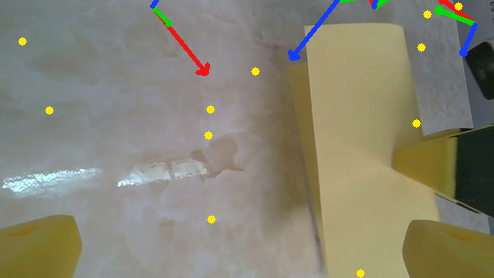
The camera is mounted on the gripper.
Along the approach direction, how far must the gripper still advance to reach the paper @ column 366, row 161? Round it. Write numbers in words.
Ten centimetres
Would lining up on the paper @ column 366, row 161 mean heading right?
Yep
